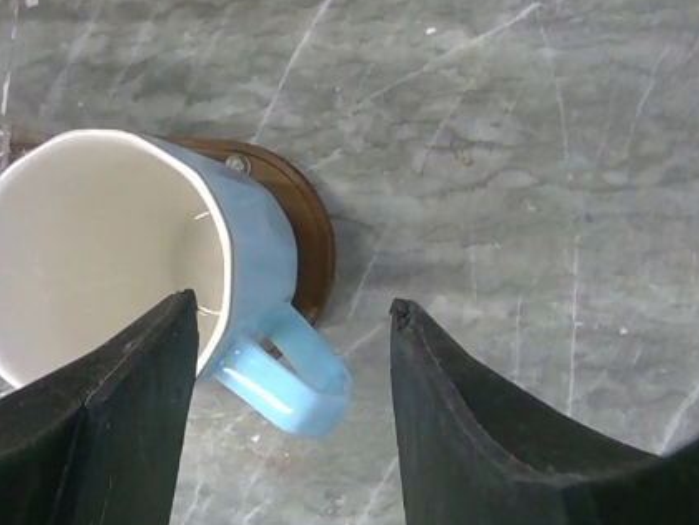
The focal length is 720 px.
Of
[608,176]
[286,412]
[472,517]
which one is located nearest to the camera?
[472,517]

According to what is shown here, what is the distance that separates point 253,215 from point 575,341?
15.9 centimetres

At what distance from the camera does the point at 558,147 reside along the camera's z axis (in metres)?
0.309

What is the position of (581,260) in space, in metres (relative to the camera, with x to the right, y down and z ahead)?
(0.098, -0.001, 0.309)

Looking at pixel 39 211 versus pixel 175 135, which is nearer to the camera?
pixel 39 211

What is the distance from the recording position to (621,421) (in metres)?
0.309

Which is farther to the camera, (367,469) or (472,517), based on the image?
(367,469)

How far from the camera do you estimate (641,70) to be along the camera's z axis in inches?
11.89

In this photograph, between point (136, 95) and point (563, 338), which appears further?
point (136, 95)

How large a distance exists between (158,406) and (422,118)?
0.761ft

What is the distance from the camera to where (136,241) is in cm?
27.1

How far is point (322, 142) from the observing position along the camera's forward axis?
12.86 inches

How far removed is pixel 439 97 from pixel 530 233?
71 millimetres

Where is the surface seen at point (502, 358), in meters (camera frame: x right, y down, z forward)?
(0.065, 0.041, 0.316)

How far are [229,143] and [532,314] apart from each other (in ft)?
0.490

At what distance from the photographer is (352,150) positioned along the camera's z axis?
0.325m

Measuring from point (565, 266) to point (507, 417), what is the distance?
23.7 centimetres

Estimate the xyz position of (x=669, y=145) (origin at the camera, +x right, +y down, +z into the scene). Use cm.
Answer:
(13.2, -4.9, 30.1)

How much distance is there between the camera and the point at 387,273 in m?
0.324

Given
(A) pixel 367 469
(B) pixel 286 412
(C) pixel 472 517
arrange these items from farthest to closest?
(A) pixel 367 469 → (B) pixel 286 412 → (C) pixel 472 517

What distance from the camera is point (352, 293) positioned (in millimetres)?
327

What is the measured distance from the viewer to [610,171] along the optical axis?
30.6 centimetres

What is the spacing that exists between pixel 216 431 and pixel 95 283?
0.399 feet
